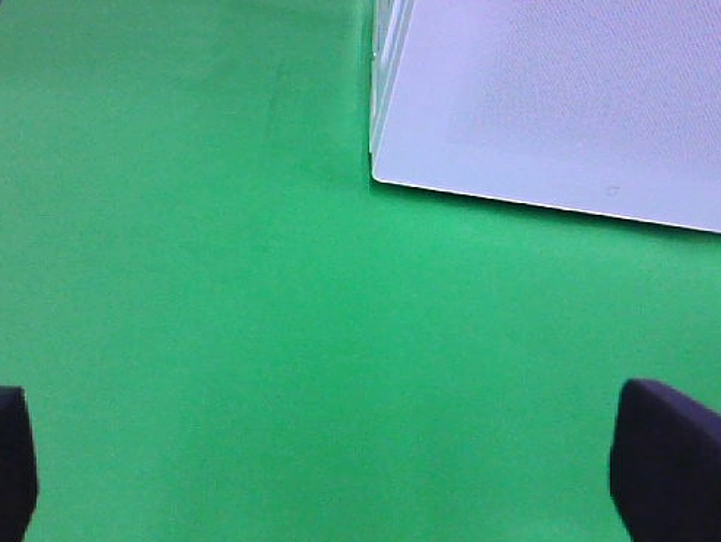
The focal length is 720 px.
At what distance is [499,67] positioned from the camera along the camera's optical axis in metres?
0.450

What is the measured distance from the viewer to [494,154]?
49.9cm

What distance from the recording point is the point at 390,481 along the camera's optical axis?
0.391 metres

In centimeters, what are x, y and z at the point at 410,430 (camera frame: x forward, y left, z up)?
(41.3, -2.8, -9.0)

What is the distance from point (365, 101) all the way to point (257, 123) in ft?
0.324

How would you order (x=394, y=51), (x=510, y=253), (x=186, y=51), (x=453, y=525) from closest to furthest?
1. (x=453, y=525)
2. (x=394, y=51)
3. (x=510, y=253)
4. (x=186, y=51)

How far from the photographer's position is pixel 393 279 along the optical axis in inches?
19.10

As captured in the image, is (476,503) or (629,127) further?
(629,127)

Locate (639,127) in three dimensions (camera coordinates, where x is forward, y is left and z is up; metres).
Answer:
(0.482, -0.183, 0.094)

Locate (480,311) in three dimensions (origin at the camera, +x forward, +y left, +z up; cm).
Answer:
(47.8, -7.9, -2.7)

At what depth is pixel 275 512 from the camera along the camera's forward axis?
1.215 ft

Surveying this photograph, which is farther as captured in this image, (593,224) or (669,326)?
(593,224)

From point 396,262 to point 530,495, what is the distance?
173 mm

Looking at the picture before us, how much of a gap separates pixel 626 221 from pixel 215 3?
1.385ft

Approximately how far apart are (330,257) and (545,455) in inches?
7.18

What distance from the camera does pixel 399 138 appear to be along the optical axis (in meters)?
0.491

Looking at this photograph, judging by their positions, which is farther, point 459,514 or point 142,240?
point 142,240

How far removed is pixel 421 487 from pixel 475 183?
226 mm

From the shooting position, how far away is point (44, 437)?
37.6 centimetres

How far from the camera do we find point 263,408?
1.334 feet

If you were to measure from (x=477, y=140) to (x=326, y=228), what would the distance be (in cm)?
12.0

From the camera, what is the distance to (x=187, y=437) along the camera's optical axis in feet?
1.274

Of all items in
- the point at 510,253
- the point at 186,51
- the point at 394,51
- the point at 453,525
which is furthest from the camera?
the point at 186,51
